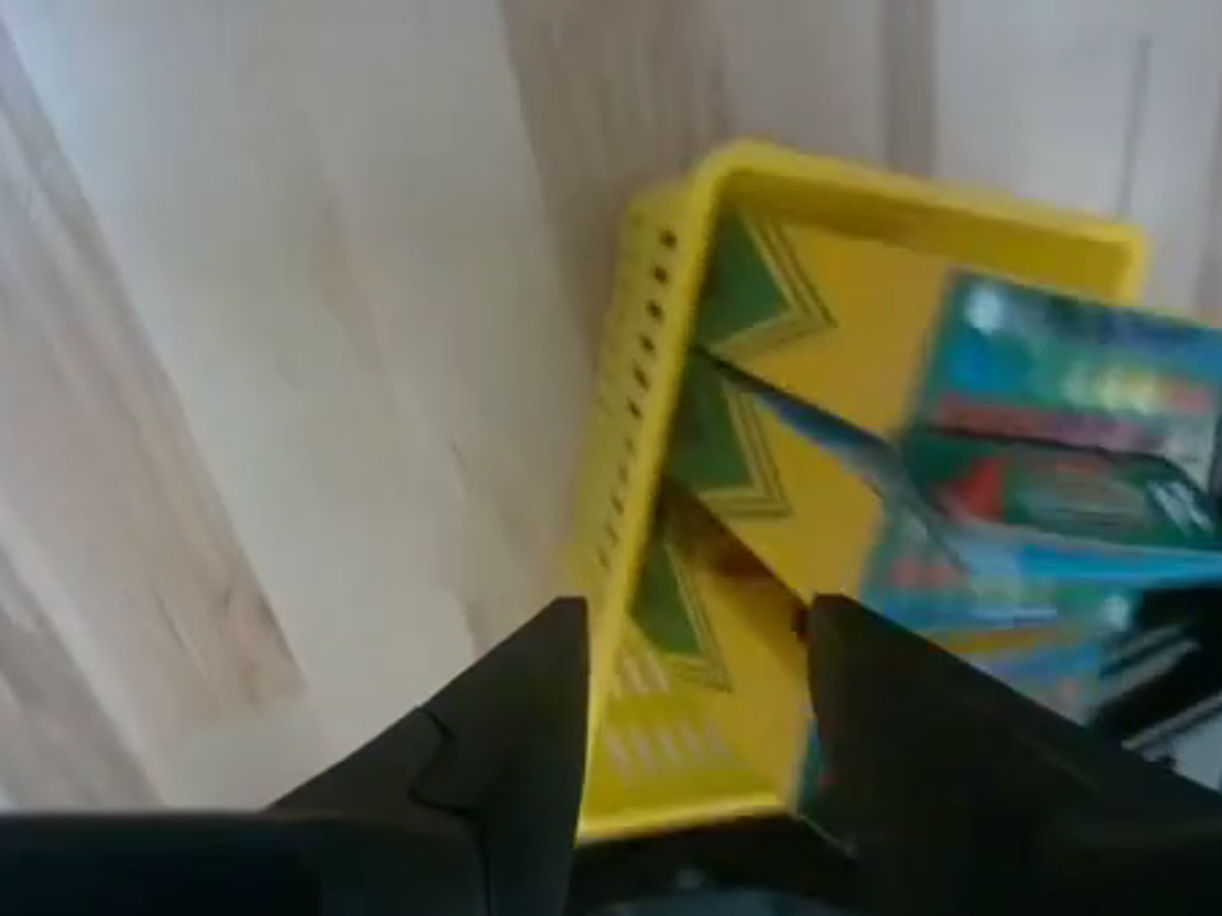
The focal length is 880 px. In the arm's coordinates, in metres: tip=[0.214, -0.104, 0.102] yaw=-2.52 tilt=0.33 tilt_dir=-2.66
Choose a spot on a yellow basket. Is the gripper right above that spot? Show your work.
Yellow basket: pixel (651, 443)
Where the gripper would land: (514, 379)
Offset right in the picture: about 0.013 m
Offset up in the picture: about 0.003 m
Picture right, in the arm's axes = (cos(yaw), sin(yaw)) = (cos(-2.52), sin(-2.52)) = (-0.813, -0.582)
Picture up, in the arm's axes = (-sin(yaw), cos(yaw)) = (0.582, -0.813)
Move = offset right * picture right + offset up * picture up = 0.013 * (-0.813, -0.582) + 0.003 * (0.582, -0.813) = (-0.009, -0.010) m
New position = tip + move = (0.214, -0.104) + (-0.009, -0.010) = (0.205, -0.114) m
Length of the move = sqrt((-0.009)^2 + (-0.010)^2) = 0.013 m
Lined up (within 0.02 m)? 0.013 < 0.02, so yes
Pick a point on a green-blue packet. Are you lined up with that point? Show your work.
Green-blue packet: pixel (1071, 432)
Where the gripper would land: (514, 379)
Offset right in the picture: about 0.070 m
Offset up in the picture: about 0.012 m (as if seen from straight overhead; perspective puts the point's pixel below the landing spot)
Picture right, in the arm's axes = (cos(yaw), sin(yaw)) = (cos(-2.52), sin(-2.52)) = (-0.813, -0.582)
Picture up, in the arm's axes = (-sin(yaw), cos(yaw)) = (0.582, -0.813)
Move = offset right * picture right + offset up * picture up = 0.070 * (-0.813, -0.582) + 0.012 * (0.582, -0.813) = (-0.050, -0.050) m
New position = tip + move = (0.214, -0.104) + (-0.050, -0.050) = (0.164, -0.154) m
Length of the move = sqrt((-0.050)^2 + (-0.050)^2) = 0.071 m
Lined up (within 0.02 m)? 0.071 >= 0.02, so no
